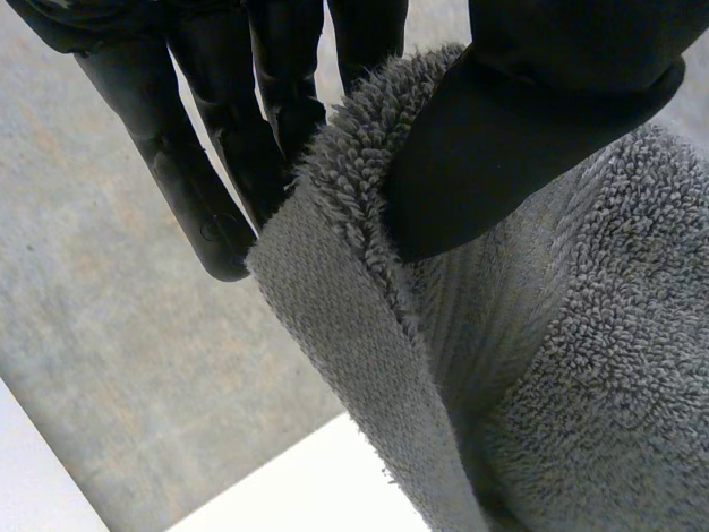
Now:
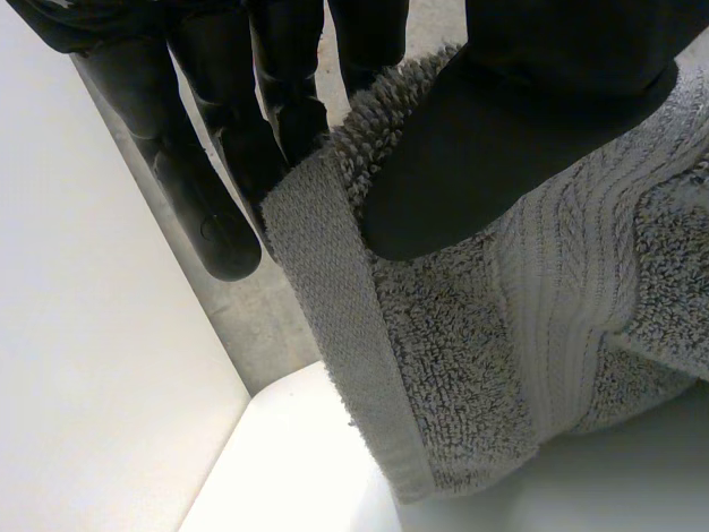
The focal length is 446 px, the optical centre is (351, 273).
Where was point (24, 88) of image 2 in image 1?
out of view
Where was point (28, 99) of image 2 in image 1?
out of view
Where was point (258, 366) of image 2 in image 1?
[137, 524]
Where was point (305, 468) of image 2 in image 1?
out of view
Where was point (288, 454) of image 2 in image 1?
out of view
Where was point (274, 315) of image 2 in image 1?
[152, 469]
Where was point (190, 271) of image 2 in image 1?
[56, 439]
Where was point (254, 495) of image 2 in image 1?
out of view
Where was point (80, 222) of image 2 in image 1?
out of view
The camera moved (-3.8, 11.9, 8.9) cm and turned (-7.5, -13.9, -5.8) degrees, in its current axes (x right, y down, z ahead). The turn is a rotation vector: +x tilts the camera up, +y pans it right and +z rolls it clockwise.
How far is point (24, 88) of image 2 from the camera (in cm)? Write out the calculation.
Match in image 1: out of view, so can't triangulate
Depth ≈ 49.2 cm
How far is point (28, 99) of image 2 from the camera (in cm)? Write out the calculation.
Match in image 1: out of view, so can't triangulate
Depth ≈ 49.1 cm
